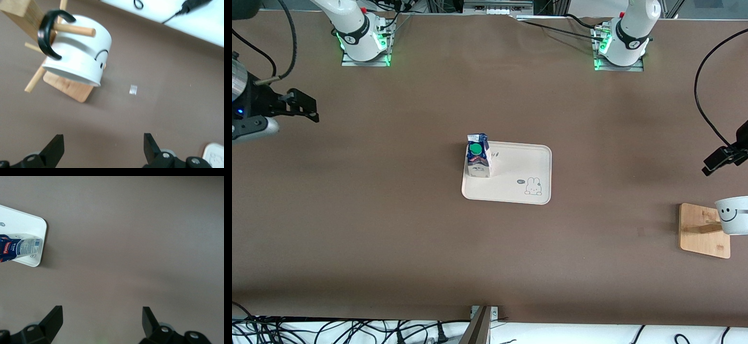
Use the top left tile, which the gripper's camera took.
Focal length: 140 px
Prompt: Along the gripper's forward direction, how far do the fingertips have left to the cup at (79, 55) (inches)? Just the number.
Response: 1.2

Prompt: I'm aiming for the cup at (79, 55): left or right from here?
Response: left

